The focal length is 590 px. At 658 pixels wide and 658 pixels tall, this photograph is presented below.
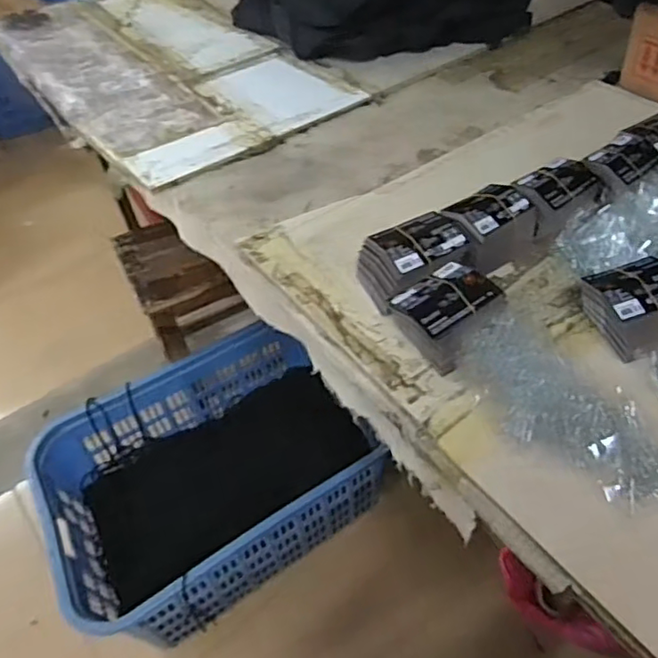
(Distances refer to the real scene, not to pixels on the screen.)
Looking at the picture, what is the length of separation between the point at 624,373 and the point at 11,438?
1380 millimetres

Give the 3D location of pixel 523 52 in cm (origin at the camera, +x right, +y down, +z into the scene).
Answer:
(39.3, -56.3, 110.9)

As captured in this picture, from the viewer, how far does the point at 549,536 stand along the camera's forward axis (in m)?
0.52

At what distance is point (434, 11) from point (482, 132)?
33.0cm

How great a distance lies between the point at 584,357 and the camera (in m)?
0.60

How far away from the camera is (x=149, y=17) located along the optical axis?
1369 millimetres

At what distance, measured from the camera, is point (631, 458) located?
21.10 inches

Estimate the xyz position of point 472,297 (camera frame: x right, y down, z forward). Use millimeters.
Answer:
(155, -35, 625)

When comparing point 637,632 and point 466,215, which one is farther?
point 466,215

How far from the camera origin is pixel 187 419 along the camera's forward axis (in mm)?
1329

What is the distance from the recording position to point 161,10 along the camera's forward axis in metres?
1.39

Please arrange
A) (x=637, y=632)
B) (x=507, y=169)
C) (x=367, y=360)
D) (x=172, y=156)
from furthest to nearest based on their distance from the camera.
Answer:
1. (x=172, y=156)
2. (x=507, y=169)
3. (x=367, y=360)
4. (x=637, y=632)

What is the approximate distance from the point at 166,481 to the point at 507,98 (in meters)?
0.97

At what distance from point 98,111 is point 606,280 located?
0.91 meters

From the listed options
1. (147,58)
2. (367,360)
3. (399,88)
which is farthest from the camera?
(147,58)

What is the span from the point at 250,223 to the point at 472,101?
502 millimetres

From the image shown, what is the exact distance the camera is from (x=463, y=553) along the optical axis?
1132 mm

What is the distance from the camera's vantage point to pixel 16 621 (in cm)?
121.3

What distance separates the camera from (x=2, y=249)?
1.86 metres

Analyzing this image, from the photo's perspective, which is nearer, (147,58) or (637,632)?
(637,632)

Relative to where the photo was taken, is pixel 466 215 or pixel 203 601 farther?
pixel 203 601

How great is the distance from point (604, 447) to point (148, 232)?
98.4 centimetres

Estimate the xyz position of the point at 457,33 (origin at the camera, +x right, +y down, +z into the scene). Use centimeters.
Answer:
(26.6, -61.8, 115.1)
